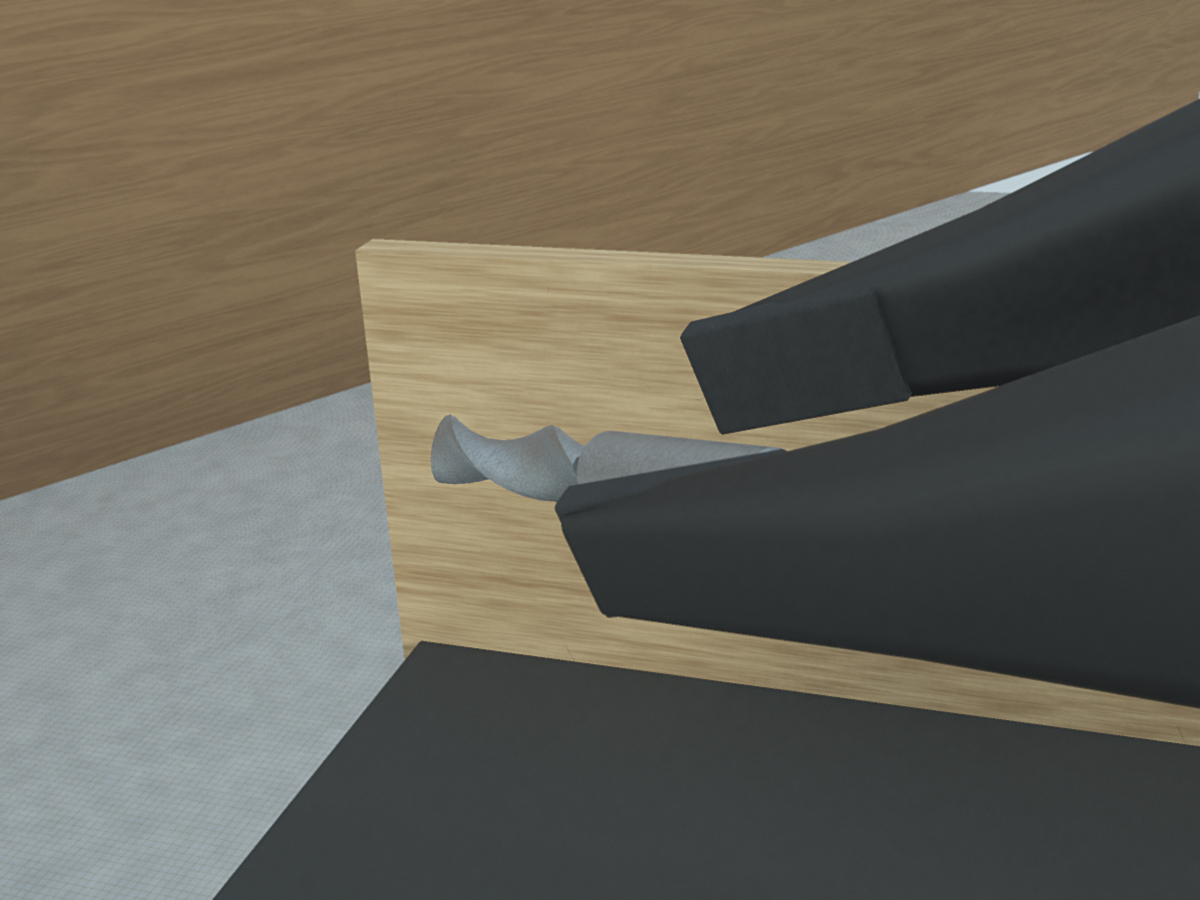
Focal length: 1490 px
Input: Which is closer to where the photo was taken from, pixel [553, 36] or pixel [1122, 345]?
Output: pixel [1122, 345]
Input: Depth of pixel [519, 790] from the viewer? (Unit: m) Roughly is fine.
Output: 0.7
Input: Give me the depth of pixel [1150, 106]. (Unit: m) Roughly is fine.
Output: 5.0
